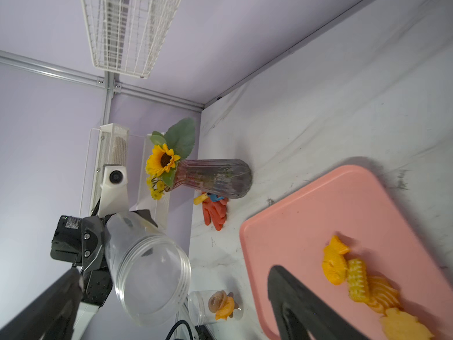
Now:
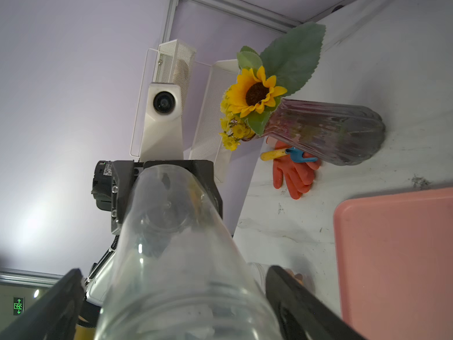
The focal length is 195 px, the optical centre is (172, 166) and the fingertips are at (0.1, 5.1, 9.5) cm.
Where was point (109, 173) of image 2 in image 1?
[70, 226]
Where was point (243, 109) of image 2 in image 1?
[158, 171]
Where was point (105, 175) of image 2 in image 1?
[67, 227]
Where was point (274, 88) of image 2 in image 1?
[173, 156]
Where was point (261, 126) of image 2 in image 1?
[170, 180]
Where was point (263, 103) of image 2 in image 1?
[168, 166]
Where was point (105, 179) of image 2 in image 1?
[66, 230]
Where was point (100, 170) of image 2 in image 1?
[63, 223]
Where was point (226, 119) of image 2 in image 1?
[149, 178]
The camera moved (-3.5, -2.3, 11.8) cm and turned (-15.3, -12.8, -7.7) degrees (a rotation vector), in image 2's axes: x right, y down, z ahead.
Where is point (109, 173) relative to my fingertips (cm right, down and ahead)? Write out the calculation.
In image 1: (70, 226)
Lens distortion: small, but non-square pixels can throw off triangulation
Estimated depth: about 27.5 cm
Right of the camera = (x - centre x) * depth / focal length = (109 - 172) * 27.5 / 195 = -8.9 cm
Down from the camera = (y - centre y) * depth / focal length = (173 - 166) * 27.5 / 195 = 1.0 cm
From the fingertips = (right, down, depth) - fingertips = (-8.9, 1.0, 27.5) - (0.1, 5.1, 9.5) = (-9.0, -4.1, 18.0) cm
Would the fingertips close on that exact spot? no
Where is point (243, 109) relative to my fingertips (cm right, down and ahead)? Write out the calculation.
In image 1: (158, 171)
Lens distortion: small
With the camera's turn undone = (158, 171) rotated by (15.3, 12.8, 7.7) degrees = (205, 119)
Disparity in x = 205 - 243 = -38 px
Pixels from centre = 205 - 172 = 33 px
Depth = (focal length * move right - pixels from centre * move ahead) / disparity = (195 * (-3.5) - 33 * 11.8) / (-38) = (-682.5 - 389.4) / (-38) = -1071.9 / (-38) = 28.2 cm
Right of the camera: about 10.2 cm
Down from the camera: about -7.6 cm
From the fingertips = (right, down, depth) - fingertips = (10.2, -7.6, 28.2) - (0.1, 5.1, 9.5) = (10.1, -12.7, 18.7) cm
Would the fingertips close on that exact spot? no
